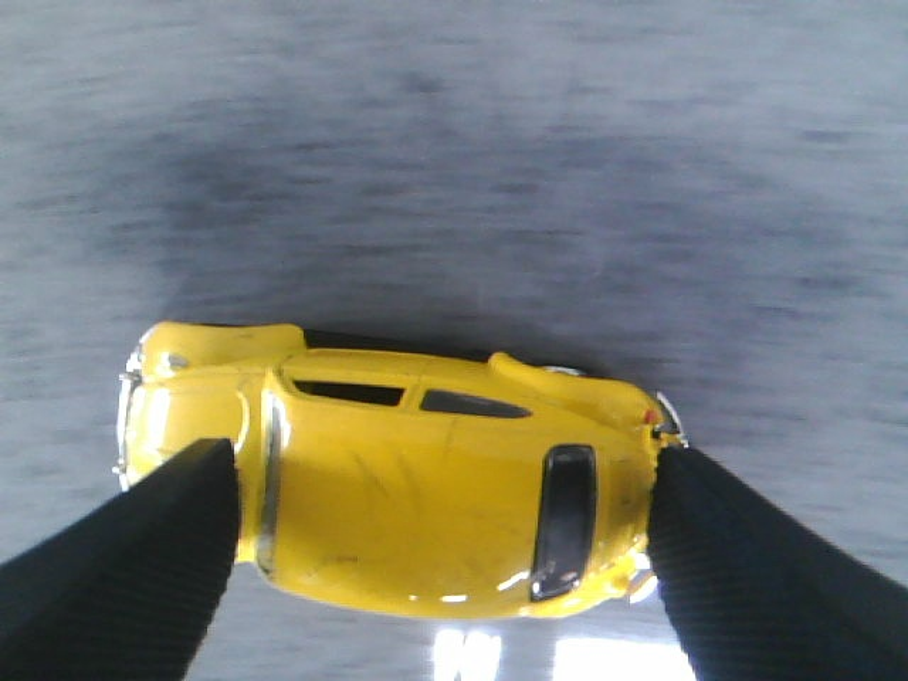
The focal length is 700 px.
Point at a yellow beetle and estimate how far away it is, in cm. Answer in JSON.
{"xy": [430, 485], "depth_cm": 11.0}
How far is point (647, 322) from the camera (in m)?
0.140
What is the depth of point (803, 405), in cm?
13.8
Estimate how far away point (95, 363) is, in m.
0.152
